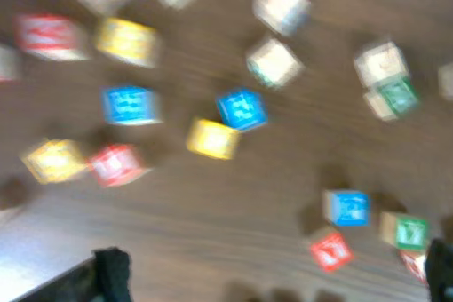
From the camera's perspective, should a hand pushing the adjacent red-lettered cube at (330, 250) sideways toward the gripper start on its right or left side? Right
If you widened the canvas to add room next to the wooden cube at (403, 230) on the side away from the adjacent red-lettered cube at (330, 250), which edge would you extend, right or left? Right
Which edge of the image, left or right, should be trimmed inward to remove the blue-lettered cube at (242, 107) while keeping the wooden cube at (403, 230)? Left
